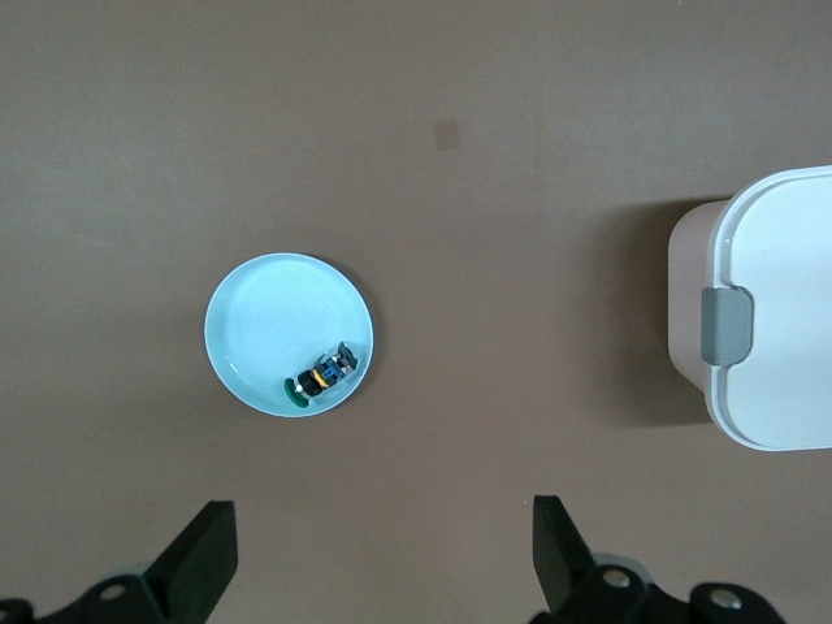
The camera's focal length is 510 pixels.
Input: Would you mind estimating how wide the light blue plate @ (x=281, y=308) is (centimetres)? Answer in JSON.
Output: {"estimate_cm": 18.2}
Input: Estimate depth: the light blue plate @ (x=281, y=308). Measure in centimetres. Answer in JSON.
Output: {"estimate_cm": 56.1}
